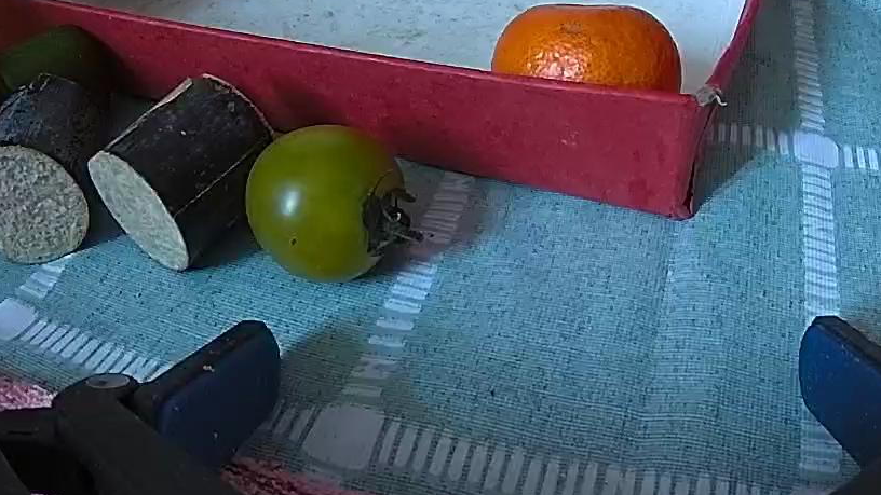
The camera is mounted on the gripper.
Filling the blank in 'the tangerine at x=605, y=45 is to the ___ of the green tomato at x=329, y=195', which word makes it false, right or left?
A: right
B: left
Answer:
B
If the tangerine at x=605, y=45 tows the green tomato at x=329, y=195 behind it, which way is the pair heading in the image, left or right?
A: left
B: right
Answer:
B
